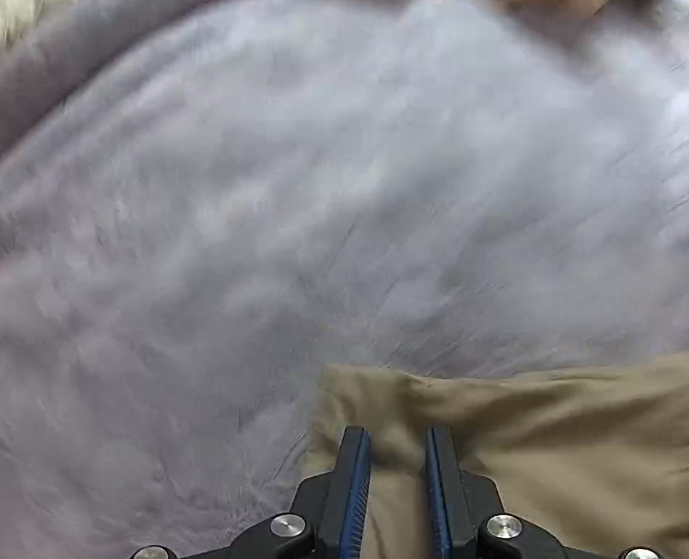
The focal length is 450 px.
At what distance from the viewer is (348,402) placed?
151 millimetres

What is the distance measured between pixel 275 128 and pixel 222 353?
0.419 feet

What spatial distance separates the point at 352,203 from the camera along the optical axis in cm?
20.4

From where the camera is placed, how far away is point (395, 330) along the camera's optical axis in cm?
16.9

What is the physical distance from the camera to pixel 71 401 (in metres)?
0.160

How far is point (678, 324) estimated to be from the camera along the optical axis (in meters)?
0.161

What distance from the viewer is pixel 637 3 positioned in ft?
1.115

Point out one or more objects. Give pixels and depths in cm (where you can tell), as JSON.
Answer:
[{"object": "big padded jacket", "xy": [650, 483]}, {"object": "soft lilac blanket", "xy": [286, 193], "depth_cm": 20.9}]

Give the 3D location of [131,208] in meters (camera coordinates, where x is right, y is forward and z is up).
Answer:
(-0.109, 0.210, 0.038)

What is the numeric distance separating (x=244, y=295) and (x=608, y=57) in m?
0.316

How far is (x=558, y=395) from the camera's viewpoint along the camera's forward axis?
13.3cm

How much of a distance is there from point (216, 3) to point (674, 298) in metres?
0.377

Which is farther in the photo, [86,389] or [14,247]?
[14,247]

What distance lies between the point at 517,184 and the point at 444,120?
0.191ft

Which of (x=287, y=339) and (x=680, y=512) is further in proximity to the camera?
(x=287, y=339)

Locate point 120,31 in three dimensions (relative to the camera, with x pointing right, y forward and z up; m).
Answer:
(-0.165, 0.259, 0.180)

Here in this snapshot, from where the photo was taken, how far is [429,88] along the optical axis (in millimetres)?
249

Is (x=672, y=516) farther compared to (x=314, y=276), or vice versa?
(x=314, y=276)
